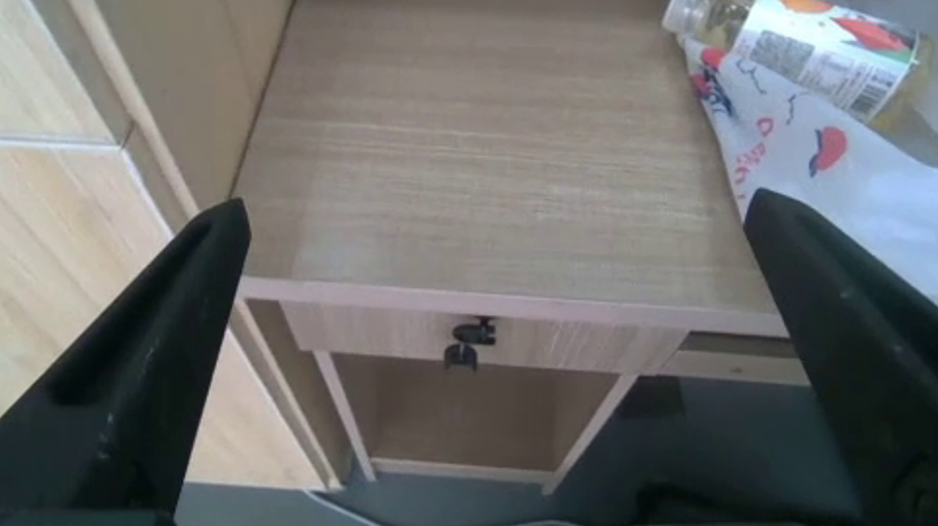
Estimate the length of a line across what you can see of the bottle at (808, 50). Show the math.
Real size ≈ 17.1 cm
Opposite edges: (669, 4), (923, 89)
Size in the image = sqrt((923 - 669)^2 + (89 - 4)^2) = 268 px
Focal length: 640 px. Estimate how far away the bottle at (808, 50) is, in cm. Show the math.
Distance = focal length * real size / size in the image = 640 * 17.1 / 268 = 40.8 cm
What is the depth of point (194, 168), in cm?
35.2
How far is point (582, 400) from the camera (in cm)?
70.2
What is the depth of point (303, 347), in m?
0.499
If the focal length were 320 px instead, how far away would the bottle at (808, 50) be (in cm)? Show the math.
Distance = focal length * real size / size in the image = 320 * 17.1 / 268 = 20.4 cm
